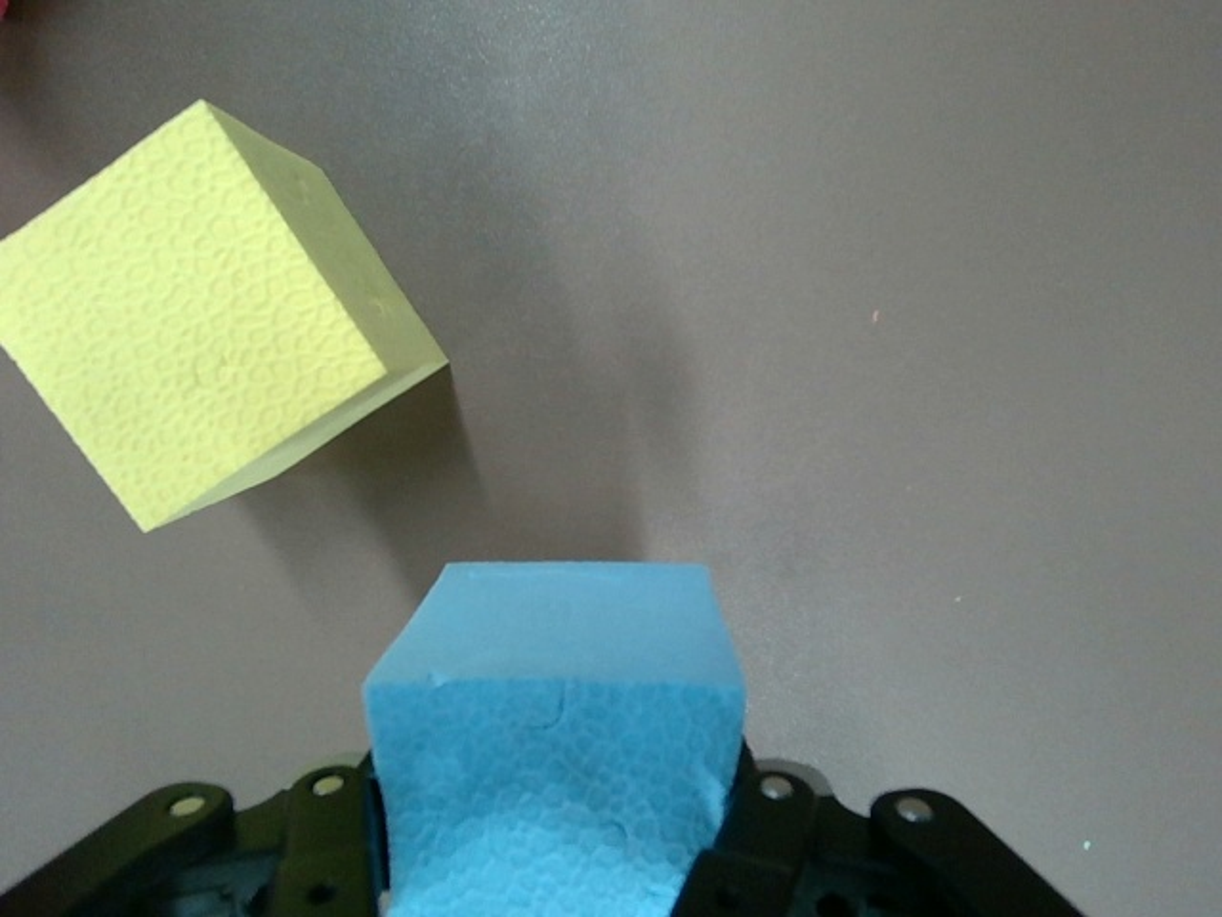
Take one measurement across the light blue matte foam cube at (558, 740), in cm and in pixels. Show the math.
True size: about 5.7 cm
Endpoints: (373, 740), (739, 740)
Apparent size = 739 - 373 = 366 px
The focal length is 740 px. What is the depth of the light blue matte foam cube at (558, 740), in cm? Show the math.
Depth = focal length * true size / apparent size = 740 * 5.7 / 366 = 11.5 cm
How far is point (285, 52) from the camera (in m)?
0.191
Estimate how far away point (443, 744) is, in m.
0.114
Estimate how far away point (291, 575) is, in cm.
21.5
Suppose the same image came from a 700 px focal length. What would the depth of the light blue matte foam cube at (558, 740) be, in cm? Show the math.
Depth = focal length * true size / apparent size = 700 * 5.7 / 366 = 10.9 cm
